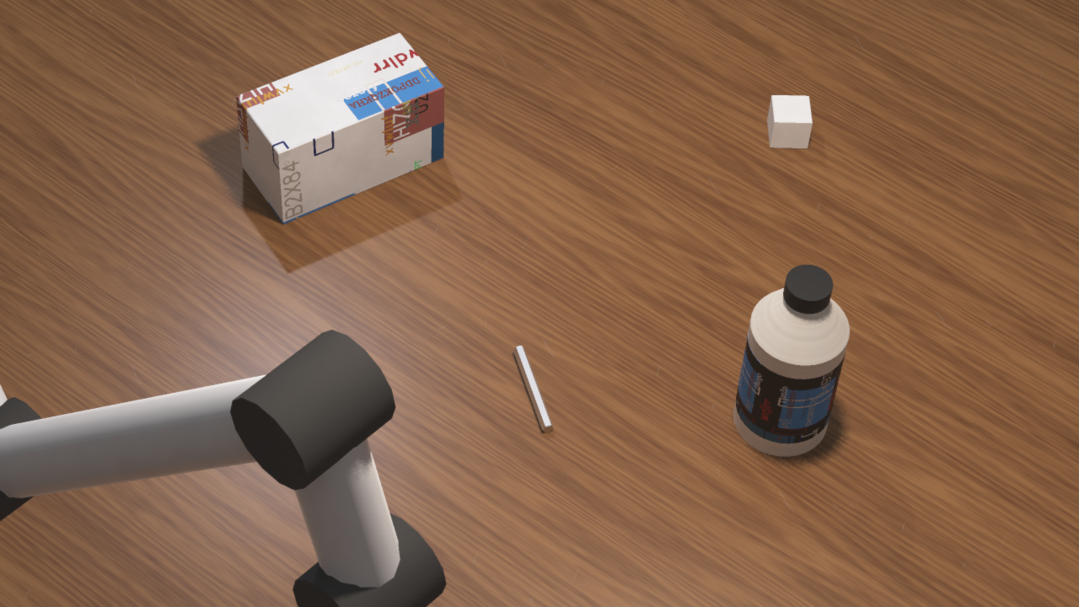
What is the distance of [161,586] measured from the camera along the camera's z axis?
4.511ft

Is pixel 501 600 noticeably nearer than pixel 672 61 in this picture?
Yes

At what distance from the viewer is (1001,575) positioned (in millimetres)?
1406

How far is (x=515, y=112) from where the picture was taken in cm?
165.4

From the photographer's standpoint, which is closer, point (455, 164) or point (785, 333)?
point (785, 333)

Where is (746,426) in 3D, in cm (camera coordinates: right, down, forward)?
(13.9, 8.2, 145.5)

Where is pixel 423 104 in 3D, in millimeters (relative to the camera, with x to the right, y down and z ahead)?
(-83, -143, 1564)

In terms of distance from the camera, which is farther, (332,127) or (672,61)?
(672,61)

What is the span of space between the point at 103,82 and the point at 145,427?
0.582 metres

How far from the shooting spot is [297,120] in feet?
5.036

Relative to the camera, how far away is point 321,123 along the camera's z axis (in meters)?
1.534

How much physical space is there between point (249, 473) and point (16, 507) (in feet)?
0.661

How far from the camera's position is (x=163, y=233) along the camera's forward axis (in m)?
1.562

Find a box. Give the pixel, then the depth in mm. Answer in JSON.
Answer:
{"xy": [341, 127], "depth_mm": 1533}

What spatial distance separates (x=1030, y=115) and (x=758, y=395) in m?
0.402

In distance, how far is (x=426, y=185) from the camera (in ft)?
5.257

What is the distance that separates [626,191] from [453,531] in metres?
0.326

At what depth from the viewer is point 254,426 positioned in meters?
1.061
